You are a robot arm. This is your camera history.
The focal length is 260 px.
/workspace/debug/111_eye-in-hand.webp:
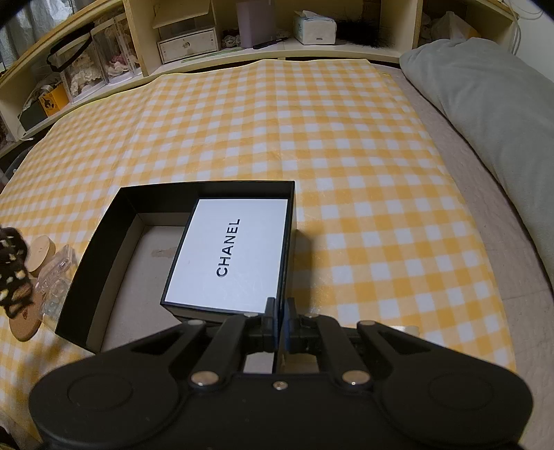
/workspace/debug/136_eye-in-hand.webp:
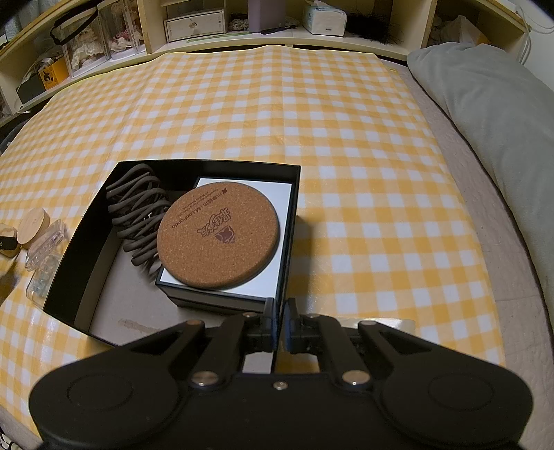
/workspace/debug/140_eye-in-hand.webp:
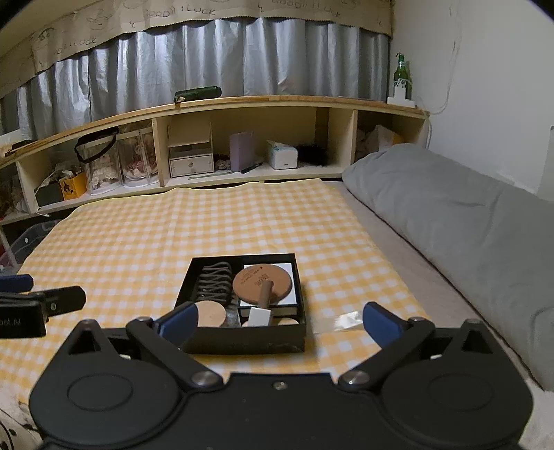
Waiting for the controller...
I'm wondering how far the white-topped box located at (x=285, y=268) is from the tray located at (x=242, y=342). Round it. ~0.17 meters
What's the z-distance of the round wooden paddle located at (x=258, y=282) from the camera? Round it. ~0.42 meters
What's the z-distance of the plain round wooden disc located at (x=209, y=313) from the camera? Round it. ~0.37 meters
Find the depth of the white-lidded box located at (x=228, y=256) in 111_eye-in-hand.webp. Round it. ~0.20 meters
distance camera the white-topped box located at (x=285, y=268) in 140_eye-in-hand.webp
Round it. ~0.47 meters
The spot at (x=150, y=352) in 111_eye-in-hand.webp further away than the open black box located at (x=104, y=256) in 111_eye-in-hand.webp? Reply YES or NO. NO
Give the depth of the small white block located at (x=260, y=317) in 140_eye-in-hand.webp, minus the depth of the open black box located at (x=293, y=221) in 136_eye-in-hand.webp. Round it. 0.16 meters
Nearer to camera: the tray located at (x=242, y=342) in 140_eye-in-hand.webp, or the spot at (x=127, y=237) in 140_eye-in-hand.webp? the tray located at (x=242, y=342) in 140_eye-in-hand.webp
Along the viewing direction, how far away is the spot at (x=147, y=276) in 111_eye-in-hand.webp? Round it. ~0.25 meters
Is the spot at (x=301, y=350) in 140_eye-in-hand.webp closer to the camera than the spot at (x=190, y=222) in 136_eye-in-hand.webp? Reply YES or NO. NO
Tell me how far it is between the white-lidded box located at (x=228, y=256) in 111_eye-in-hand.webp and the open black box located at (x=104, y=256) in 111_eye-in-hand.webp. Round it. ~0.14 meters
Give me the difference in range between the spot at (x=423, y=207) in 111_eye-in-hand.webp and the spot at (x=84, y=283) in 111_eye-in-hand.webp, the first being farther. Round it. ~0.08 meters
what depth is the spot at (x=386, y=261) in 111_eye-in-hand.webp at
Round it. ~0.24 meters
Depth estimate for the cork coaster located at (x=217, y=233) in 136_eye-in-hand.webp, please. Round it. ~0.19 meters
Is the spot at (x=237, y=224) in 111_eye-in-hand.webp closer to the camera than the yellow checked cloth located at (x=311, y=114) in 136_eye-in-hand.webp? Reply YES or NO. YES
